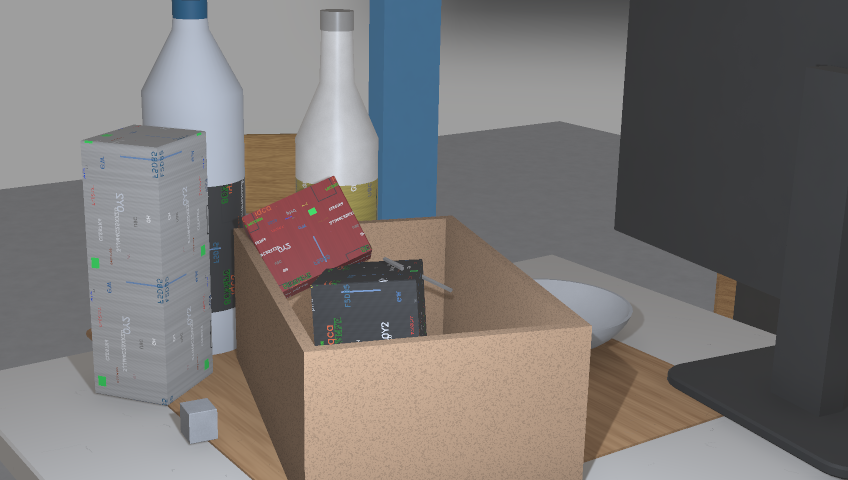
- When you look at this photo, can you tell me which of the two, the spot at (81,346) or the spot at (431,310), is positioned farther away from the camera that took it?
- the spot at (81,346)
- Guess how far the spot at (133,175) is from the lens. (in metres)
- 0.905 metres
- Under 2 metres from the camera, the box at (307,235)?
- yes
